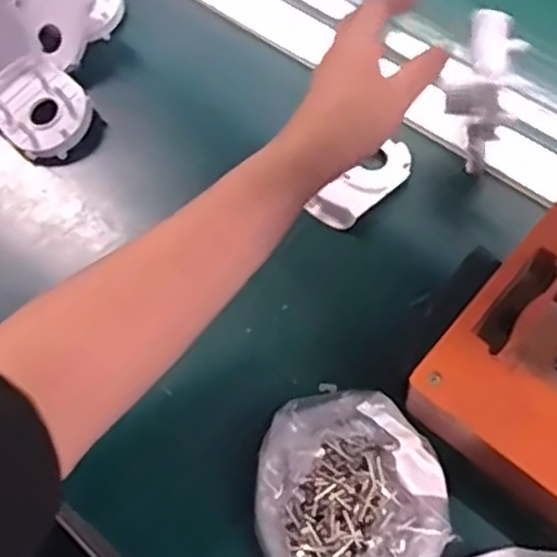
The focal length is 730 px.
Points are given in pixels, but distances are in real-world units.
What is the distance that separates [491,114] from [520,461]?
9.19 inches

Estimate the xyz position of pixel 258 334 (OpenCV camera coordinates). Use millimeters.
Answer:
(-12, 35, 471)

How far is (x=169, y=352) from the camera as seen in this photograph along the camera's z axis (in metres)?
0.41

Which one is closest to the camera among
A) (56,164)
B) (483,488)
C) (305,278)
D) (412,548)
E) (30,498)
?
(30,498)

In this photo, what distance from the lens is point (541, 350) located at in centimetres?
40.8

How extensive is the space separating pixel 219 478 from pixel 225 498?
0.48 inches

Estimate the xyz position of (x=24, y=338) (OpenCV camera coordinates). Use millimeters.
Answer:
(-123, 29, 367)

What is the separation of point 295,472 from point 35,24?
0.41 metres

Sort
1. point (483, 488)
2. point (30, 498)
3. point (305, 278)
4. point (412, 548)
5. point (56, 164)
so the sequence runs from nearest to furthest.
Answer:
point (30, 498) → point (412, 548) → point (483, 488) → point (305, 278) → point (56, 164)

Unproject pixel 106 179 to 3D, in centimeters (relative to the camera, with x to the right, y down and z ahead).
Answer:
(-12.6, -7.3, 54.2)

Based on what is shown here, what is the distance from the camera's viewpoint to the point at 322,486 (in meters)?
0.40

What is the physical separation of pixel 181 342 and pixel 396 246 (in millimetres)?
172

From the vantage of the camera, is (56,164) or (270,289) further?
(56,164)

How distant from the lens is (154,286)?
37.9 centimetres

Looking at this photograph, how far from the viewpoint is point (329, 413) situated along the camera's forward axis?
16.38 inches

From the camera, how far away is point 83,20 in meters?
0.59

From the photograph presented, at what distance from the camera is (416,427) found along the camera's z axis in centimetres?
40.1

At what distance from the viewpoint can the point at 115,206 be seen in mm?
530

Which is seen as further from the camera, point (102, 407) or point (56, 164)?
point (56, 164)

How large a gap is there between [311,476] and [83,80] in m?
0.36

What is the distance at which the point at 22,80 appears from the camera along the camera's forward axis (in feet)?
1.84

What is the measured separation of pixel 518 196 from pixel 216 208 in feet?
0.79
